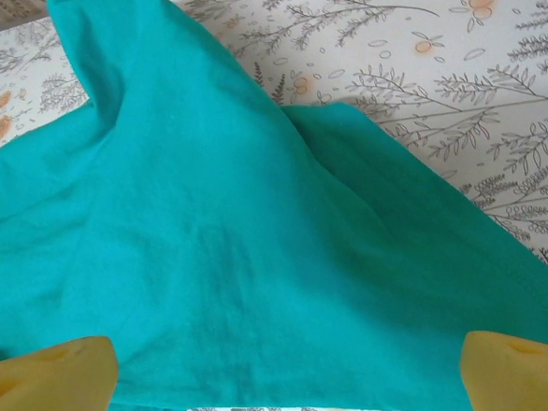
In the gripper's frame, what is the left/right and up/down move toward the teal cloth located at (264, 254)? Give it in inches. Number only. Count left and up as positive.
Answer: [0.4, -0.9]
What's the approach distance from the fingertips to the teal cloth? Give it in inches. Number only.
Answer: 3.4
